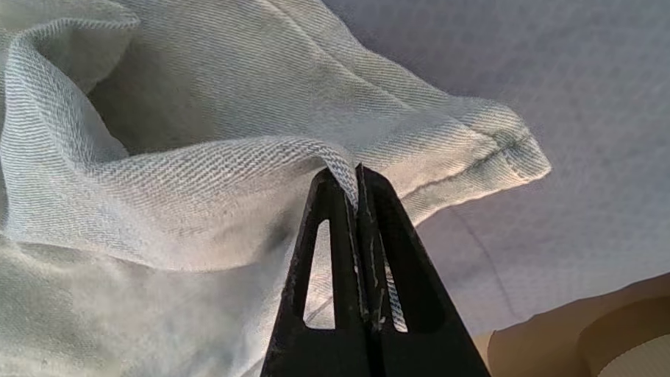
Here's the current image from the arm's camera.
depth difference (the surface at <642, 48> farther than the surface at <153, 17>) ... 3.0cm.
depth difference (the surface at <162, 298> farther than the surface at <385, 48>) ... 3.1cm.
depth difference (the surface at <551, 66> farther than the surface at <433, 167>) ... 3.0cm.
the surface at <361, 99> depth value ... 19.9cm.
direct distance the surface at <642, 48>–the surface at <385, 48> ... 11.4cm.
